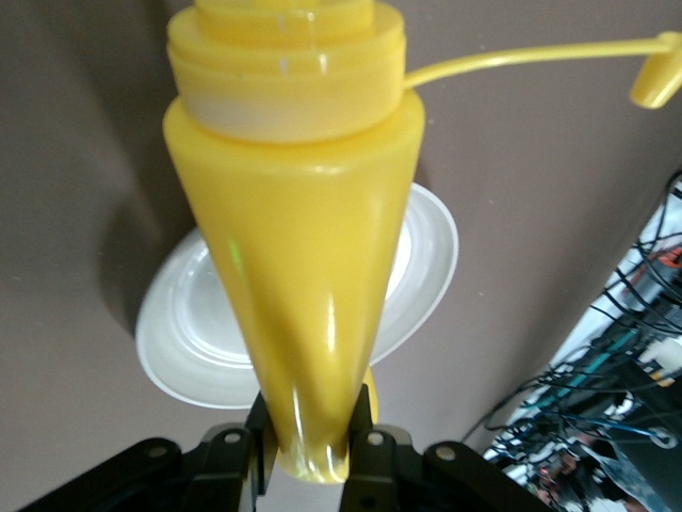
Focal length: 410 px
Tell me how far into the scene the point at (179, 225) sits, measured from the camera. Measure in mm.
202
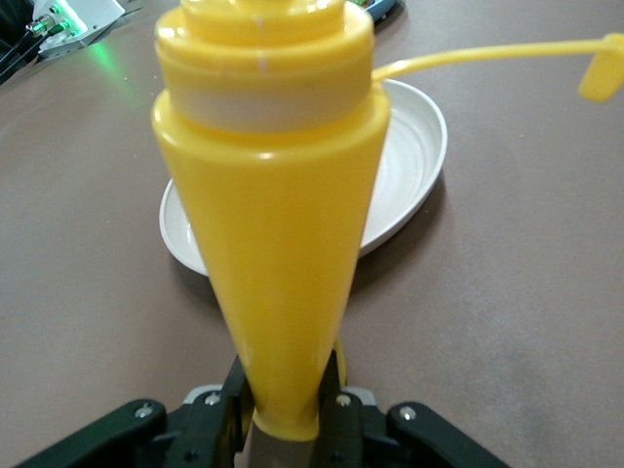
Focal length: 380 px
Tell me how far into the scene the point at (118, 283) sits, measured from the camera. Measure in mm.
262
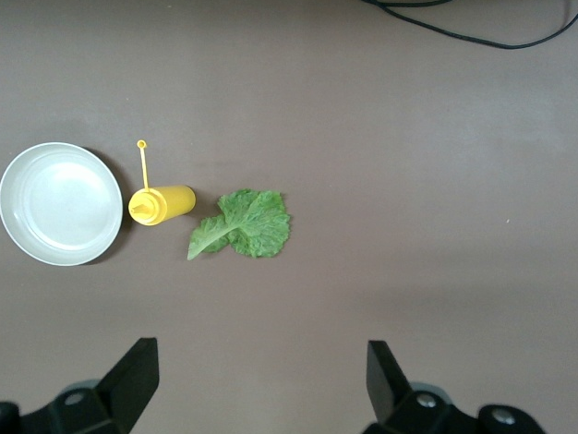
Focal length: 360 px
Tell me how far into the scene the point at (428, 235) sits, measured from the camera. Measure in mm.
586
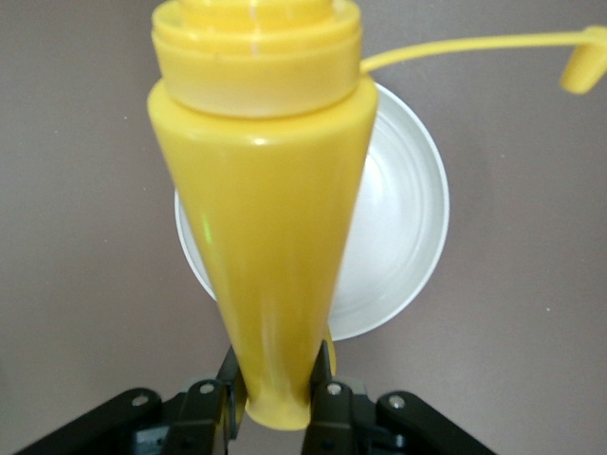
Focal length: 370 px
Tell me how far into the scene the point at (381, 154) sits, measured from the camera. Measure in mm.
267
